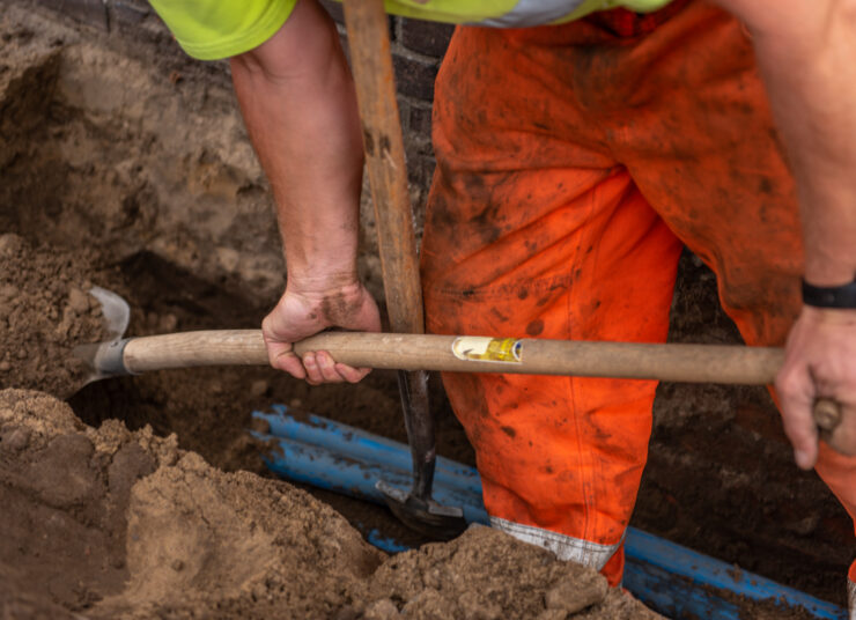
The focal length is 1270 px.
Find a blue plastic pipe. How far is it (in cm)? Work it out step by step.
Location: (358, 474)
Edges: (253, 435), (482, 507)
Size in the image = sqrt((482 - 253)^2 + (507 - 435)^2) = 240 px
True size: about 32.1 cm
Distance from the camera = focal length * true size / size in the image = 1270 * 32.1 / 240 = 169.9 cm
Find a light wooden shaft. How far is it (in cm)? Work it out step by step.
Location: (443, 359)
Edges: (125, 347), (836, 405)
Size in the image = sqrt((836 - 125)^2 + (405 - 347)^2) = 713 px
True size: about 69.6 cm
Distance from the camera = focal length * true size / size in the image = 1270 * 69.6 / 713 = 124.0 cm
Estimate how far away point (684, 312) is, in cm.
158.2
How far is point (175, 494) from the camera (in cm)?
130.1
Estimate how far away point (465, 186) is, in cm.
134.9
